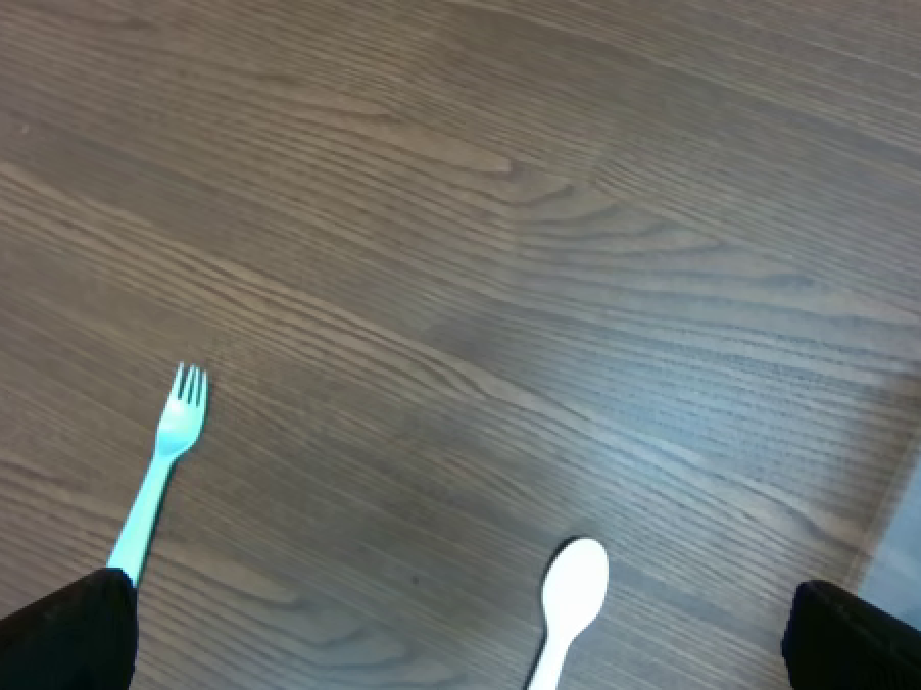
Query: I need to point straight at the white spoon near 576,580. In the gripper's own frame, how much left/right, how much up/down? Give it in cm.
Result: Right: 6.0 centimeters; down: 19.1 centimeters.
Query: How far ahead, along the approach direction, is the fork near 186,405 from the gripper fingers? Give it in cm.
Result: 26.9 centimeters.
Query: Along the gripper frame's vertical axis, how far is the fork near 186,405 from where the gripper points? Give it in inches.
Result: Down: 4.7 inches.
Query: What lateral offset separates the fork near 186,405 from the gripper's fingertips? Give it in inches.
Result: Left: 6.5 inches.
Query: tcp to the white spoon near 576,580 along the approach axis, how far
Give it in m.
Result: 0.204 meters.
